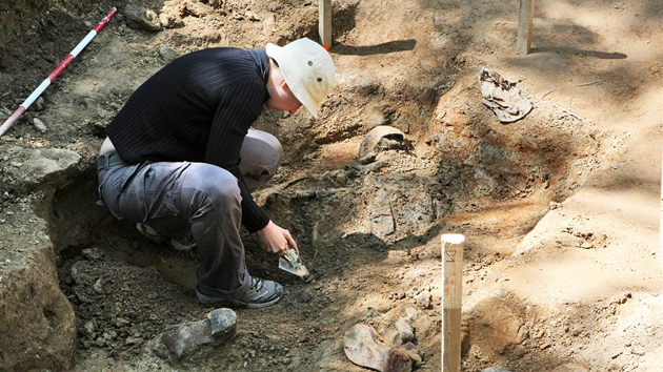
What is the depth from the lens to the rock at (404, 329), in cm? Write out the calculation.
Edges: (402, 316), (402, 344)
Real size parallel to the image plane ~ 11.7 cm
Size in the image = 344 - 316 = 28 px
Focal length ~ 770 px
Depth = focal length * real size / size in the image = 770 * 11.7 / 28 = 321.8 cm
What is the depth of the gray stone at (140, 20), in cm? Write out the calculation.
Edges: (123, 15), (161, 23)
Real size parallel to the image plane ~ 25.3 cm
Size in the image = sqrt((161 - 123)**2 + (23 - 15)**2) = 39 px
Depth = focal length * real size / size in the image = 770 * 25.3 / 39 = 499.5 cm
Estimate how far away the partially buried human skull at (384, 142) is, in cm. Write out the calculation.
Edges: (358, 160), (411, 143)
Real size parallel to the image plane ~ 34.3 cm
Size in the image = sqrt((411 - 358)**2 + (160 - 143)**2) = 56 px
Depth = focal length * real size / size in the image = 770 * 34.3 / 56 = 471.6 cm
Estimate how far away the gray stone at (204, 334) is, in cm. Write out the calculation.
Edges: (165, 347), (237, 317)
Real size parallel to the image plane ~ 33.3 cm
Size in the image = sqrt((237 - 165)**2 + (347 - 317)**2) = 78 px
Depth = focal length * real size / size in the image = 770 * 33.3 / 78 = 328.7 cm
